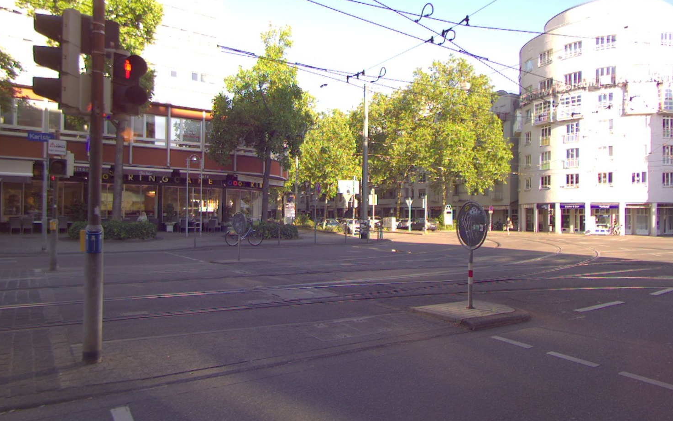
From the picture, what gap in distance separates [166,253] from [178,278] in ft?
25.7

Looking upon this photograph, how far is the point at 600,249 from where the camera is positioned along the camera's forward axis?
20.4m

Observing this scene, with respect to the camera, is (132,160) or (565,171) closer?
(132,160)

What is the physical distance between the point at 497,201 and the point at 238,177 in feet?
160

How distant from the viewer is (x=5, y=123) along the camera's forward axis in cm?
2713

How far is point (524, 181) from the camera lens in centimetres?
5894

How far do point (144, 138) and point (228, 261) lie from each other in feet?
57.4

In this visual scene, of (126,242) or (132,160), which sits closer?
(126,242)

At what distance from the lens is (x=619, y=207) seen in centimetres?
5086

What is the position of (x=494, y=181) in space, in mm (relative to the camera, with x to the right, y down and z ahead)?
(21547, -3879, 64017)

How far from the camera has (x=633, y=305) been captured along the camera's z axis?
7654mm

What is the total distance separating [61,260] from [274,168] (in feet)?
67.4

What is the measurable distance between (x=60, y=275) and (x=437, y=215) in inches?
2673

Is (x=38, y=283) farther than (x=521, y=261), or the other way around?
(x=521, y=261)

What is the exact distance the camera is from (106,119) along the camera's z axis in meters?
3.97

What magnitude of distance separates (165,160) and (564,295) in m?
24.5

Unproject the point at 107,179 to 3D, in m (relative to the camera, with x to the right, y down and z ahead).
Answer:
(-14.44, -1.87, 27.23)

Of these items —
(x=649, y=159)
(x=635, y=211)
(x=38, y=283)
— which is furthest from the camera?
(x=635, y=211)

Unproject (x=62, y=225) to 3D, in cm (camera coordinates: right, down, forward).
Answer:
(-1564, 84, 2444)

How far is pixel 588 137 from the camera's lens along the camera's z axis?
171ft

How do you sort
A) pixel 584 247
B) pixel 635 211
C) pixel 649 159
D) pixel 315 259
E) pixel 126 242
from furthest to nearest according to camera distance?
pixel 635 211
pixel 649 159
pixel 584 247
pixel 126 242
pixel 315 259

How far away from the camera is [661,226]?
56.2 meters

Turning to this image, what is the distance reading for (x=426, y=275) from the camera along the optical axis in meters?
10.8
